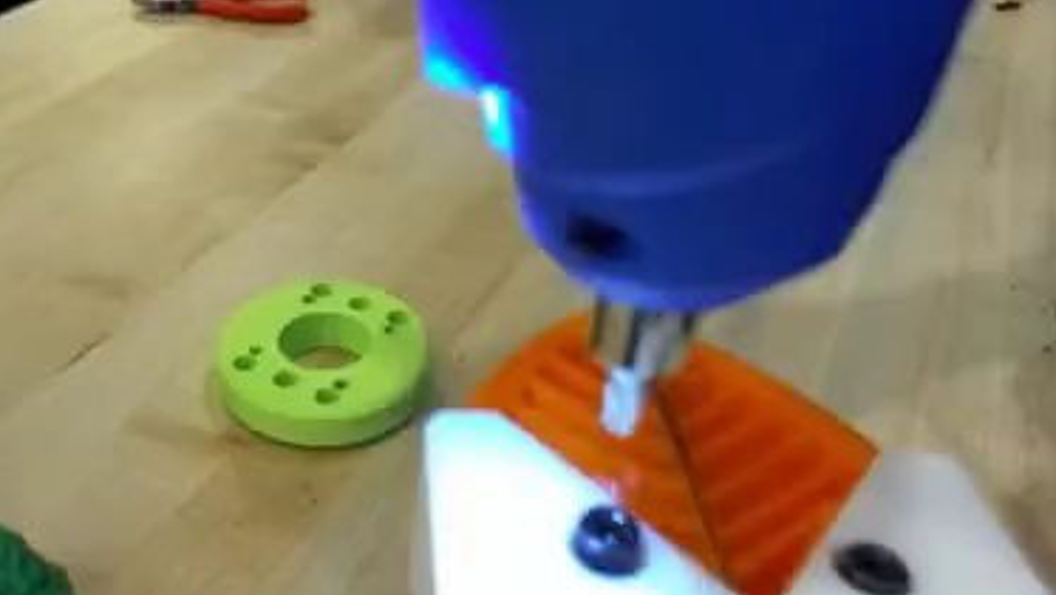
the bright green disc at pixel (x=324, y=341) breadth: 84 millimeters
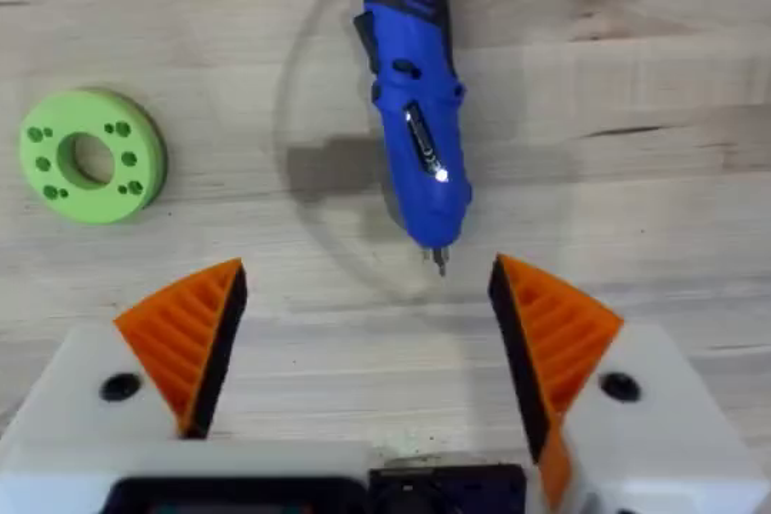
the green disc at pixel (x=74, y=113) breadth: 92 millimeters
